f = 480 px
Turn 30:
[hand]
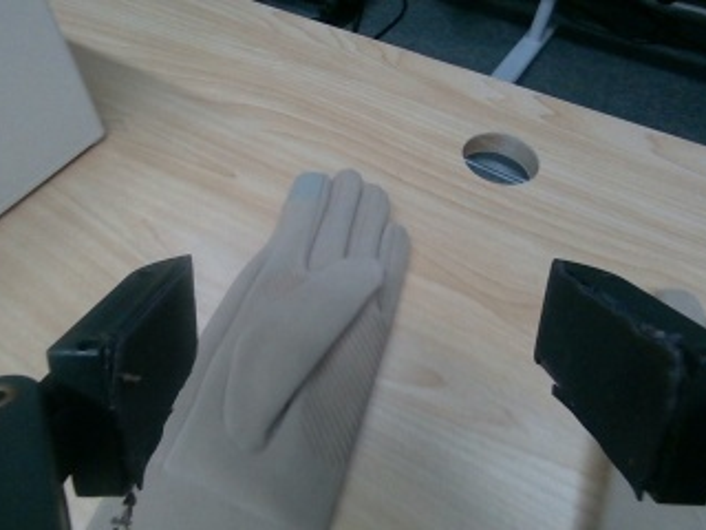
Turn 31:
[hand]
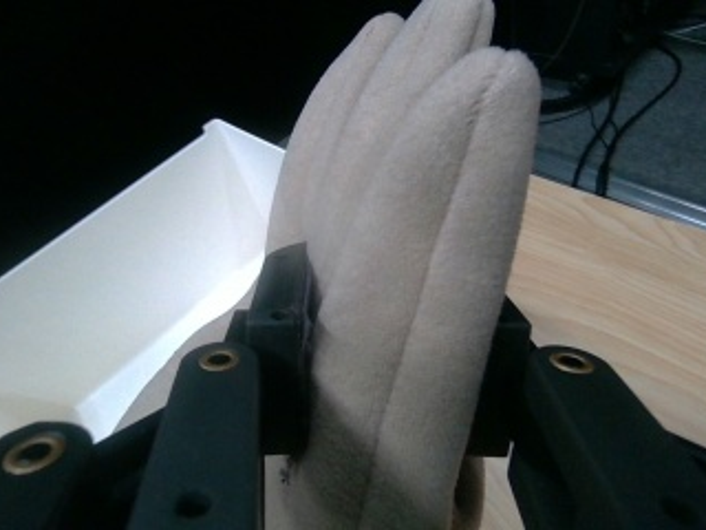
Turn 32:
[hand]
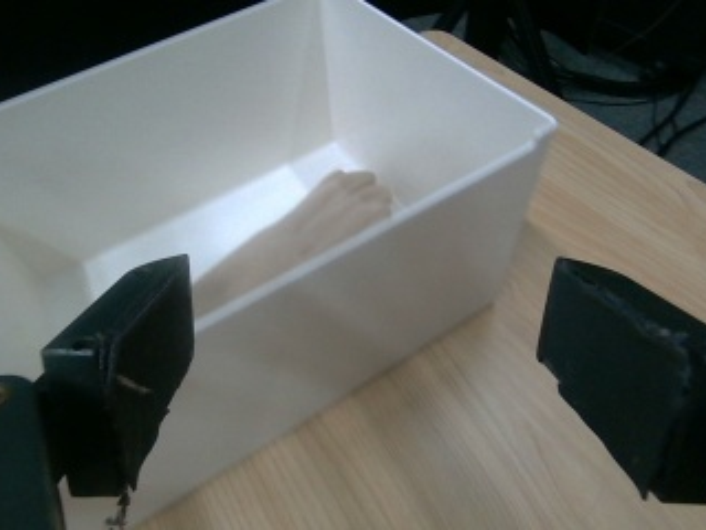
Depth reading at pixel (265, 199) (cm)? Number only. 40.2
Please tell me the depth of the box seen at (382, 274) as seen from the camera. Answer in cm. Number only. 22.0
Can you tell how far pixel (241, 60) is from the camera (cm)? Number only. 33.5
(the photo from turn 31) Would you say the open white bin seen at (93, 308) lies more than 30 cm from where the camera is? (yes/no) Yes
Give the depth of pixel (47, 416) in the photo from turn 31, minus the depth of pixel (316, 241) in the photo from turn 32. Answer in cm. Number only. 6.1
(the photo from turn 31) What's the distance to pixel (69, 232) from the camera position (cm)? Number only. 34.3
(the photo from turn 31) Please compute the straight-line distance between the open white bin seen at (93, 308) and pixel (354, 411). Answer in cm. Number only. 37.5
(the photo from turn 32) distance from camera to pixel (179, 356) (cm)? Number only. 8.6
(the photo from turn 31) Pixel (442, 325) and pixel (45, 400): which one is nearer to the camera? pixel (442, 325)
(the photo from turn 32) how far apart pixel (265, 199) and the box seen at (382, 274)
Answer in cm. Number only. 21.1
